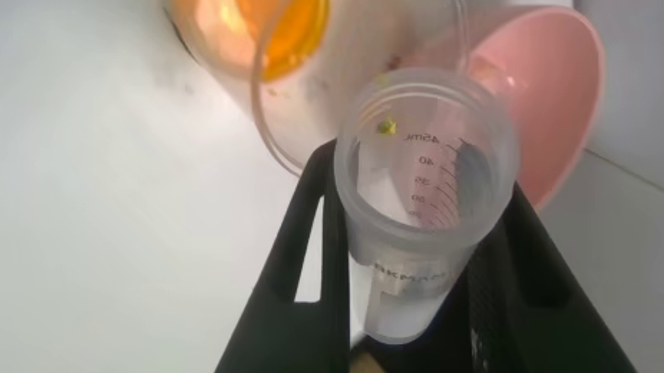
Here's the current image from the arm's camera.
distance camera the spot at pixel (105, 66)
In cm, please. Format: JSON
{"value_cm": 20}

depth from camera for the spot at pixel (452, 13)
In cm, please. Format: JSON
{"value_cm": 27}

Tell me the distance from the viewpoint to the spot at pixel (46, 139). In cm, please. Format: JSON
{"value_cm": 21}

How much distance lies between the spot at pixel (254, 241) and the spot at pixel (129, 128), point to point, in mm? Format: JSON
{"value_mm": 107}

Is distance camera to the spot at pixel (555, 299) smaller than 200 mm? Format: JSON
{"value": true}

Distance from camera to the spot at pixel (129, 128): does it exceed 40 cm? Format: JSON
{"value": false}

